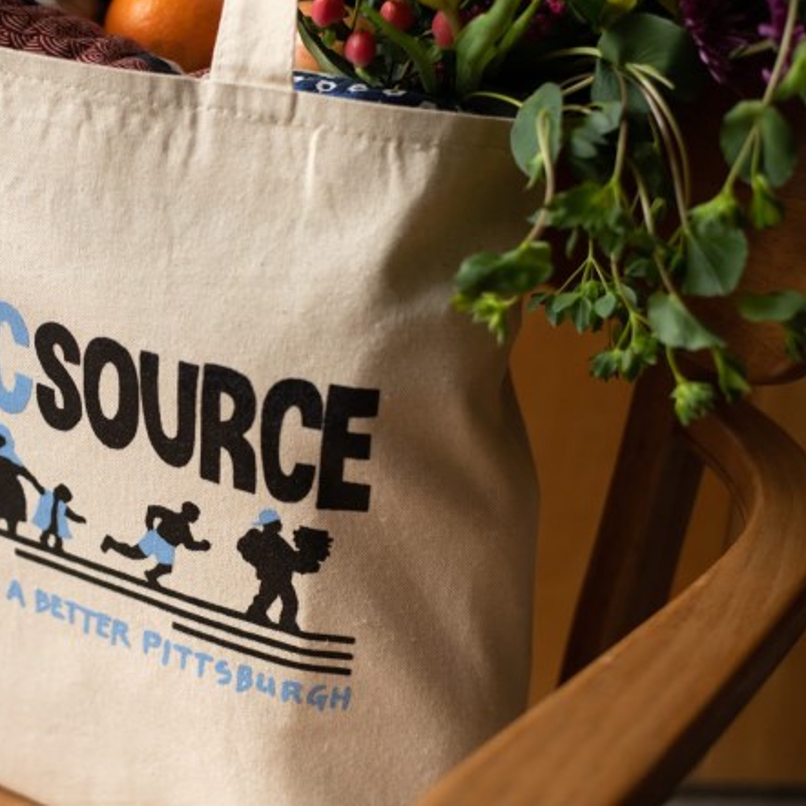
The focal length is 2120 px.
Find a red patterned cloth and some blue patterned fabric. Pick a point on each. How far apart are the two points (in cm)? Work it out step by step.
Red patterned cloth: at (15, 13), depth ≈ 126.8 cm
Blue patterned fabric: at (358, 90), depth ≈ 116.2 cm
Difference across the image ≈ 20.3 cm
Depth difference = 126.8 − 116.2 = 10.6 cm
Total distance = √(difference across the image² + depth difference²) = √(20.3² + 10.6²) = 22.9 cm
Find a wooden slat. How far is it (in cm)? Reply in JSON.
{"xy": [635, 526], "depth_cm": 133.8}
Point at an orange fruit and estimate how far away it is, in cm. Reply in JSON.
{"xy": [170, 11], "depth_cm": 133.5}
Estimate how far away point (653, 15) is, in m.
1.102
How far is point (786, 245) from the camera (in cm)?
114.2
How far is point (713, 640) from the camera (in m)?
1.053
